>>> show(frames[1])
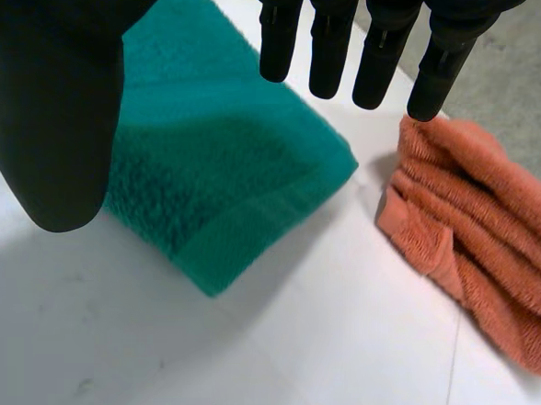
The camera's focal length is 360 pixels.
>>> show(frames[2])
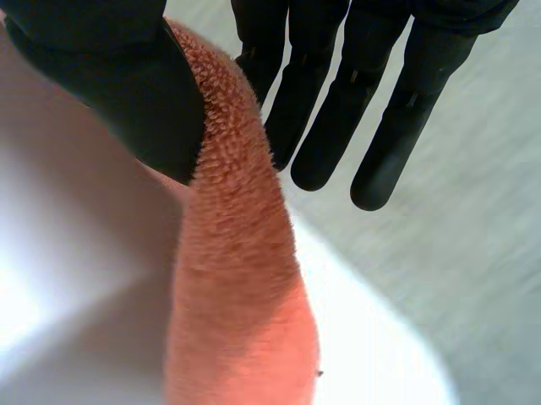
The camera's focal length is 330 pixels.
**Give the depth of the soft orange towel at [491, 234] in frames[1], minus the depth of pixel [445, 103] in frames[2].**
-30.1 centimeters.

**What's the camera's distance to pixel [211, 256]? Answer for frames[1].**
~15.3 centimeters.

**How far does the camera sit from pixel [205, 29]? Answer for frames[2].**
~63.0 centimeters.

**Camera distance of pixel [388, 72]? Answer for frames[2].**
~54.2 centimeters.

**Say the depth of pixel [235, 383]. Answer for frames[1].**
~13.0 centimeters.

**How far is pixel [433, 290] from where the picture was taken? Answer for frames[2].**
~56.6 centimeters.

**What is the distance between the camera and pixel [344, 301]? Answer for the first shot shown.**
~18.6 centimeters.

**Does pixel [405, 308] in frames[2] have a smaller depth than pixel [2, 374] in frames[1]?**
No.

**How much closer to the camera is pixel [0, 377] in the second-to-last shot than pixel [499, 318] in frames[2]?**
44.5 centimeters.

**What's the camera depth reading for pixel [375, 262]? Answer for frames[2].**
~59.0 centimeters.

